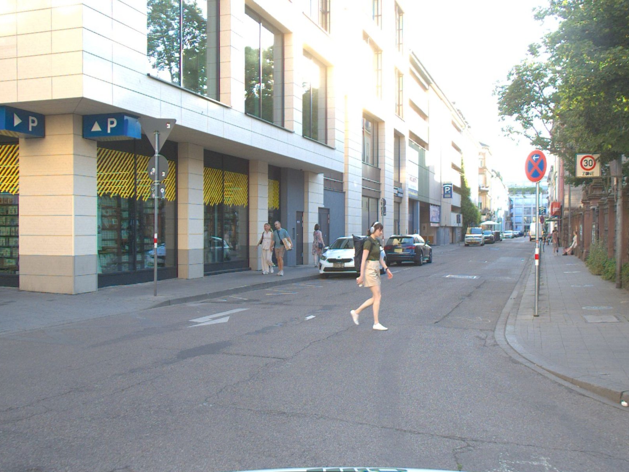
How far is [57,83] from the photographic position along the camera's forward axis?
1243 cm

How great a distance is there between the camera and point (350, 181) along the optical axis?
33.4 metres

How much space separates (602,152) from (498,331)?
501 cm

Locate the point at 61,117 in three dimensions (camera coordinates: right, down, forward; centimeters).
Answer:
(-548, -245, 1384)

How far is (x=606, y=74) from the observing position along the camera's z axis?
11.6m

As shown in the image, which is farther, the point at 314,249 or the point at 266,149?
the point at 314,249

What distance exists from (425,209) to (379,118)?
26.8m

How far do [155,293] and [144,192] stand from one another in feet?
9.20

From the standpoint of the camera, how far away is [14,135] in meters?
13.1

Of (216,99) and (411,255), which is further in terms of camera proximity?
(411,255)

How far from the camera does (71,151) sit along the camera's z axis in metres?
14.0

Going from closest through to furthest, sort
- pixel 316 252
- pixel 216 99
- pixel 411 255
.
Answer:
1. pixel 216 99
2. pixel 316 252
3. pixel 411 255

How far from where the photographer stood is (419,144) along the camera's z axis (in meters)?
58.1

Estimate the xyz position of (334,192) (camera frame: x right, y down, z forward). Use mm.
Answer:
(986, -2082, 31643)

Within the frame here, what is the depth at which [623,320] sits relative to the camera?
36.4 feet

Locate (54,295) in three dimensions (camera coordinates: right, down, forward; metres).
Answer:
(-5.78, 1.25, 14.19)

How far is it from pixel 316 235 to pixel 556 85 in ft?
51.2

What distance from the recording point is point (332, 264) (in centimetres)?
2200

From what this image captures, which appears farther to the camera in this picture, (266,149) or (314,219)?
(314,219)

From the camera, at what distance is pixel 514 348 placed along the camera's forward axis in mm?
9288

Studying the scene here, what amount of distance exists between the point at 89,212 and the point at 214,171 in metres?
6.69

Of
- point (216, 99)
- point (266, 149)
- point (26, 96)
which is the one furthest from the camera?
point (266, 149)

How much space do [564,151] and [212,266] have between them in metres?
27.6
